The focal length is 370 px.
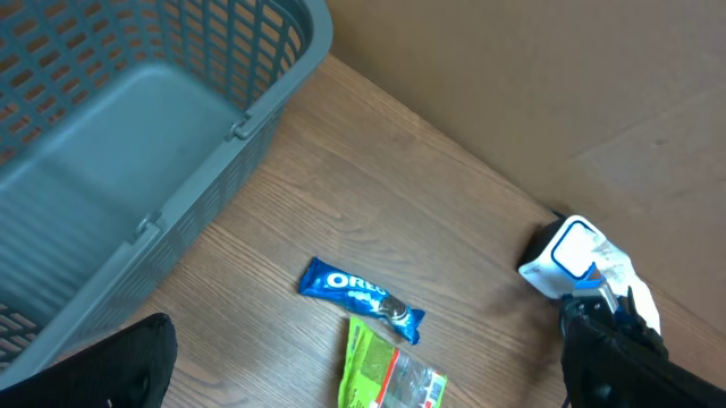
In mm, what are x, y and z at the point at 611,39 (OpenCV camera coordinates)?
(297, -202, 439)

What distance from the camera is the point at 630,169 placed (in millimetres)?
562

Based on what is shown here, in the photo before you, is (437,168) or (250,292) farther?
(437,168)

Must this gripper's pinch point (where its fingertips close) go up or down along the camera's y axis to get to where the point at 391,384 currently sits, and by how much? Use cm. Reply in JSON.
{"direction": "down", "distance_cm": 20.8}

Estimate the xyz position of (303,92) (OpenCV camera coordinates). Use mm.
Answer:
(-107, -197, 637)

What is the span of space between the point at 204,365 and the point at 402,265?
12.28 inches

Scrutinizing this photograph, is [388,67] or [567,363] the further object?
[388,67]

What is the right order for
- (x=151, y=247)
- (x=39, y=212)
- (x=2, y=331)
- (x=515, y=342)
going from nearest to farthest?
(x=151, y=247), (x=2, y=331), (x=39, y=212), (x=515, y=342)

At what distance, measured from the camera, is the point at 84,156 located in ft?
1.620

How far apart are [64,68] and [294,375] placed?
1.577ft

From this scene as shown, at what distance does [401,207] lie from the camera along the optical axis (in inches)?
24.54

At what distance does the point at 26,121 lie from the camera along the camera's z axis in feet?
1.464

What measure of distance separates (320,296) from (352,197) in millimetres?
169

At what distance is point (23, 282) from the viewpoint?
1.429 ft

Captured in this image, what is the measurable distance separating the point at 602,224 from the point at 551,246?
15.6 centimetres

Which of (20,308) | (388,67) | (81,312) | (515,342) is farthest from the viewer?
(388,67)

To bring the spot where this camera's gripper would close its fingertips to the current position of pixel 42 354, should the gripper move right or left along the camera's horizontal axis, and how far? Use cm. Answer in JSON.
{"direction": "left", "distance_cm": 18.8}

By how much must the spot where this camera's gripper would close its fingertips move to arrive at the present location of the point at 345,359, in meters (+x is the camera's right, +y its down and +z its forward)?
(-0.028, 0.185, 0.427)

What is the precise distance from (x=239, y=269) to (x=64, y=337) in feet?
0.984

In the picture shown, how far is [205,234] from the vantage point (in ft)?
1.705

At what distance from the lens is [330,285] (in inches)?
20.32

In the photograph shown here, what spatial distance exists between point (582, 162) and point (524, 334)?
0.303 m

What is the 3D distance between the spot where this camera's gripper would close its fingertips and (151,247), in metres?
0.219

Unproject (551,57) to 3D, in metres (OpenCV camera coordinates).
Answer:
(0.252, -0.202, 0.495)

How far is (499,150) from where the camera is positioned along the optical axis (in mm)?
674

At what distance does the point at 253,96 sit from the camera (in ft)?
1.680

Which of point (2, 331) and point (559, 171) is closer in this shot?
point (2, 331)
